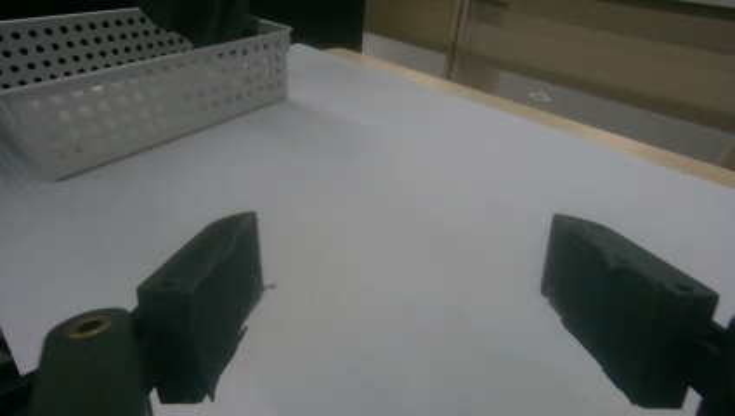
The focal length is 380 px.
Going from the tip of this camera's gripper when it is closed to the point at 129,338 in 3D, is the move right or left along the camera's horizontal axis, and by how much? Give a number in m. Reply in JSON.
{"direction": "left", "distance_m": 0.045}

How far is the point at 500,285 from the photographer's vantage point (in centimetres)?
26.0

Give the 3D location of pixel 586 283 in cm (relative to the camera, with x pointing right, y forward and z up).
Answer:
(4.7, 8.1, -1.6)

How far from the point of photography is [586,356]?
0.22m

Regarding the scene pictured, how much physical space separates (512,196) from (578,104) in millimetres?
1482

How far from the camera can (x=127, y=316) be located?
0.207ft

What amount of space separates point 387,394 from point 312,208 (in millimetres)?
161

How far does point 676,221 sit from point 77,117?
523mm

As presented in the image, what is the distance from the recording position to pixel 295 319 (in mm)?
230

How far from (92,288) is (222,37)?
30.7 centimetres

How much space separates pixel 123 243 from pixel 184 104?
16.8 cm

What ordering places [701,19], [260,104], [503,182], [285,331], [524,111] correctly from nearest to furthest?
[285,331] < [503,182] < [260,104] < [524,111] < [701,19]

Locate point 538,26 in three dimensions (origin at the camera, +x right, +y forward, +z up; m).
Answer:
(0.665, 1.453, 0.703)

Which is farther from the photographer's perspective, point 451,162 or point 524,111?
point 524,111

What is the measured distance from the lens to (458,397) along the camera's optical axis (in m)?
0.20

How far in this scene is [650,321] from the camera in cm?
6.6

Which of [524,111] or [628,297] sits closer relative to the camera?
[628,297]

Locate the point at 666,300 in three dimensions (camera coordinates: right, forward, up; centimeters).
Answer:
(5.1, 6.3, -1.6)

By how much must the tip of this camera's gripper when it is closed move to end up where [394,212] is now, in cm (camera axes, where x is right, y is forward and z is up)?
(1.4, 20.3, 0.3)

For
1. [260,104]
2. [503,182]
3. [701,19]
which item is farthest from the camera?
[701,19]

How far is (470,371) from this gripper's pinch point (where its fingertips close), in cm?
13.8

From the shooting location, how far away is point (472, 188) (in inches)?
13.79

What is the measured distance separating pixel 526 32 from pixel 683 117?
661 millimetres

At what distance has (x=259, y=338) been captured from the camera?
219 mm

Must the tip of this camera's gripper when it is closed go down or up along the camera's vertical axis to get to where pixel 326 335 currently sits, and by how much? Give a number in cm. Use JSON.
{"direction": "down", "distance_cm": 6.9}

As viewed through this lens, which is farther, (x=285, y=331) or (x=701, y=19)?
(x=701, y=19)

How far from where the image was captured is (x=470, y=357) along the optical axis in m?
0.22
